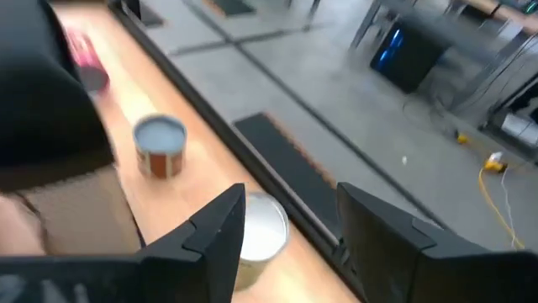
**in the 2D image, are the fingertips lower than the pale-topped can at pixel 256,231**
no

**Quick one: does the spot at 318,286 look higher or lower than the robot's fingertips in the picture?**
lower

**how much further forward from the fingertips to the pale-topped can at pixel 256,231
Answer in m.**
0.111 meters

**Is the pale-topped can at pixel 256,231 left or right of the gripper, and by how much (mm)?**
left by 21 millimeters

